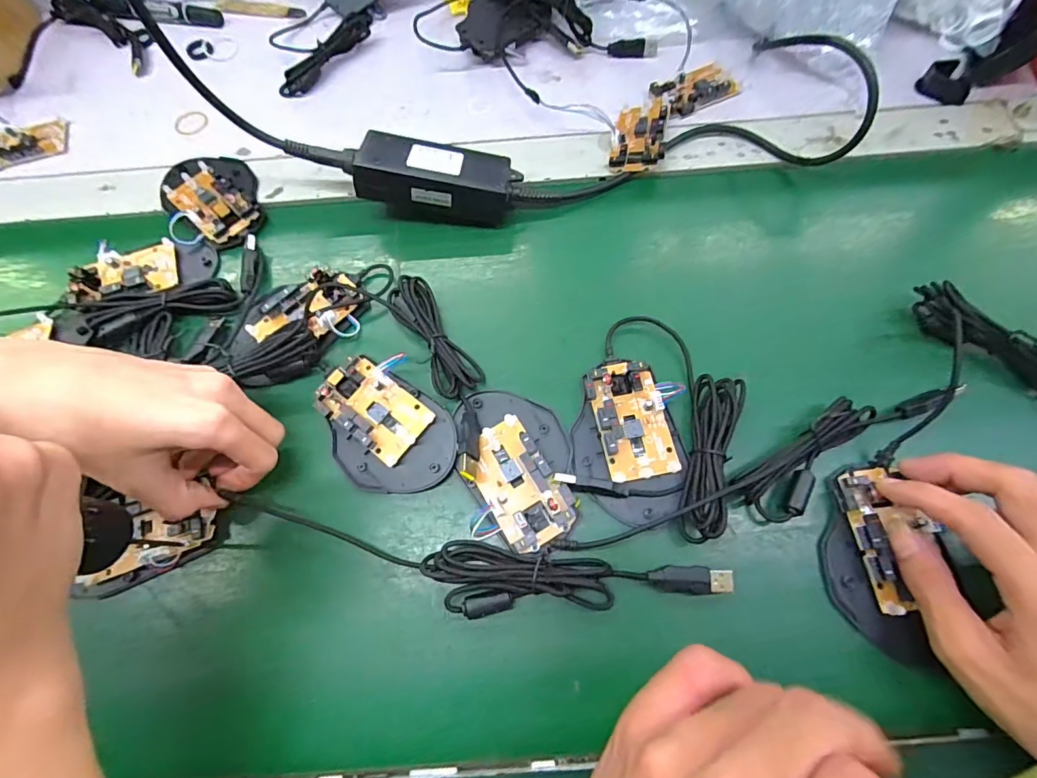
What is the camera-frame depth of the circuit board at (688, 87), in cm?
42.1
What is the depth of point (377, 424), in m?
0.297
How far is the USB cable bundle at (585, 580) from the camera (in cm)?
26.9
